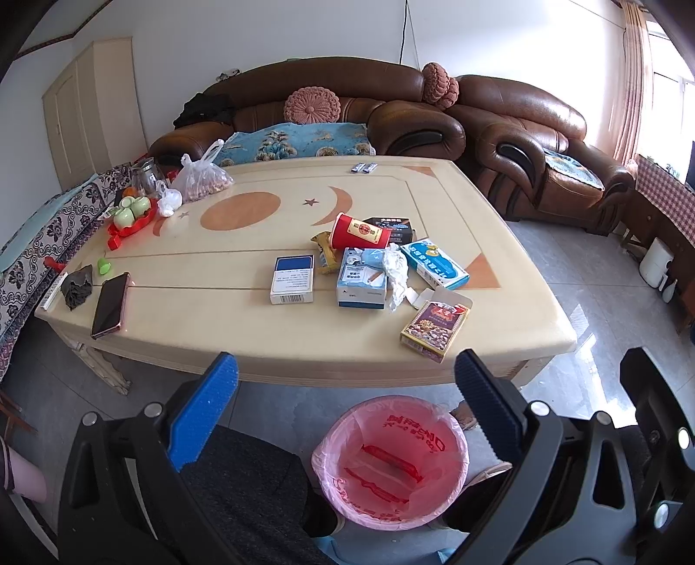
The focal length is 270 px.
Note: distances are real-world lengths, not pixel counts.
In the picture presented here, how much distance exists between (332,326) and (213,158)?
0.631 metres

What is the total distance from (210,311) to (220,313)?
0.063 ft

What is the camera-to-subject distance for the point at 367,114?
4.905ft

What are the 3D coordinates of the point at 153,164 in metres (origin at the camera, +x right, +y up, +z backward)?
(-0.659, 0.392, -0.666)

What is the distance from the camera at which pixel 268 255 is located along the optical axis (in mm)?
463

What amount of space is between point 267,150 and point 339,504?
1.426 meters

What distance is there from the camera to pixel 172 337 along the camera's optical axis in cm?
33.1

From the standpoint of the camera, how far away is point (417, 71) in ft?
4.631

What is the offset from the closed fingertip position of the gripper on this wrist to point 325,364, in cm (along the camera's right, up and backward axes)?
(-2.7, -6.9, -18.5)

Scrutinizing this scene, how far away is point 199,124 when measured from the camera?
52.97 inches

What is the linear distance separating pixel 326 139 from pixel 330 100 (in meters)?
0.462

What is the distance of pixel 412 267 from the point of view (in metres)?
0.428

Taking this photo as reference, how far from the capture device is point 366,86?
1448 mm

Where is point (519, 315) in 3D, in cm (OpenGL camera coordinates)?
(26.1, -5.5, -34.5)

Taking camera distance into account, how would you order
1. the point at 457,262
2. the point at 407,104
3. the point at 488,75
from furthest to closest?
1. the point at 488,75
2. the point at 407,104
3. the point at 457,262

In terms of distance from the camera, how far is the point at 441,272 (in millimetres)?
383

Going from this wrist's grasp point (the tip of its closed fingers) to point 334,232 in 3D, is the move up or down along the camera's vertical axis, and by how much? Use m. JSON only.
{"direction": "up", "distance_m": 0.107}

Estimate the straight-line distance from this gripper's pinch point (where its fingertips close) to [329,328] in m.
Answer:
0.218

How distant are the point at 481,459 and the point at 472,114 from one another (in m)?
1.734

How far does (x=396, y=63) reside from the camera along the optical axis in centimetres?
150.6

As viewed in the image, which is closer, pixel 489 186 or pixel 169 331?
pixel 169 331

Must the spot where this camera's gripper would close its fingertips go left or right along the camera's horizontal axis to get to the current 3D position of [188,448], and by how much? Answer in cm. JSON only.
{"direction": "left", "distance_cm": 5.2}

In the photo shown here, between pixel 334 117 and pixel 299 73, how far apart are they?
0.463m

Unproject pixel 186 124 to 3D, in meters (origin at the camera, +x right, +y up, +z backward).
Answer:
(-1.114, 1.071, -1.368)

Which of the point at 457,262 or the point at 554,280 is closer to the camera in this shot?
the point at 457,262

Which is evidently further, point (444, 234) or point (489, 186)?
point (489, 186)

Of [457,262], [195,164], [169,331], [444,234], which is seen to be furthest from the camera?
[195,164]
